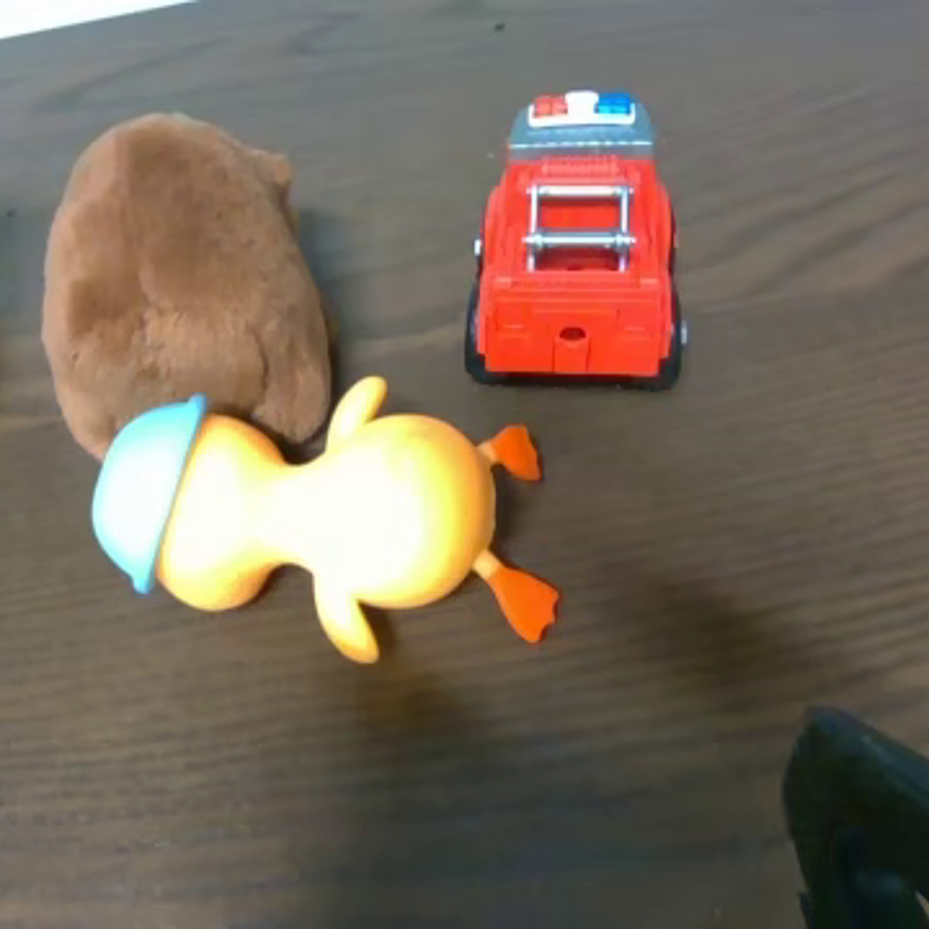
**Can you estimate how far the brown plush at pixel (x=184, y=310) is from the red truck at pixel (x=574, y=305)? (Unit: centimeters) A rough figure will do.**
11 cm

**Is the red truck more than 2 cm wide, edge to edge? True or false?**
true

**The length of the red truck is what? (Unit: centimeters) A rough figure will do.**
8 cm

